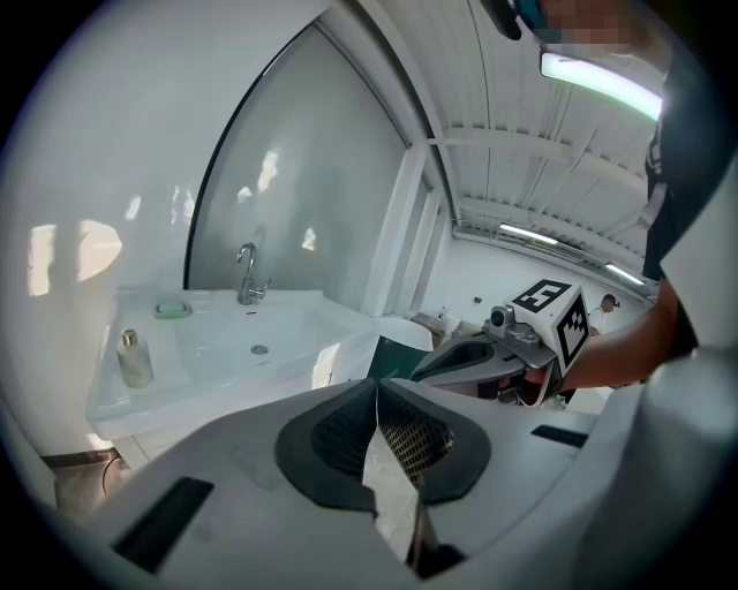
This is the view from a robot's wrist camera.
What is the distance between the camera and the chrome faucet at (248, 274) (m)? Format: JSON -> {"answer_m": 0.61}
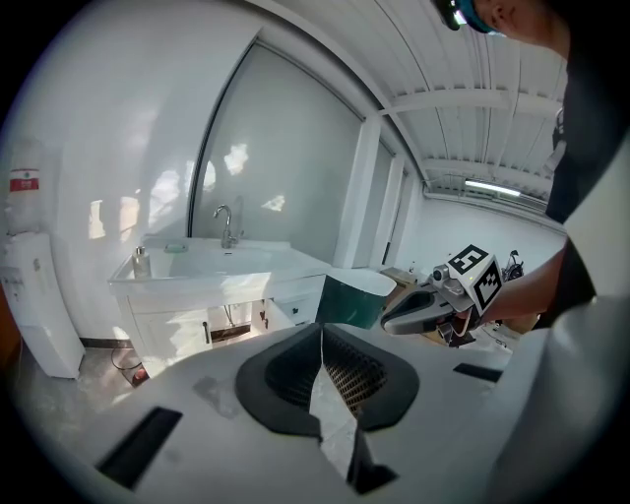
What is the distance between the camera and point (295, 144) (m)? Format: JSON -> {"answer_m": 1.10}
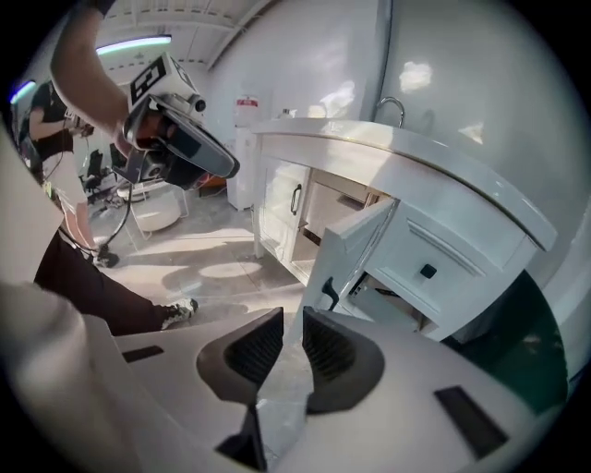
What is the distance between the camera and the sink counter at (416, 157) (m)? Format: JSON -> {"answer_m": 0.20}
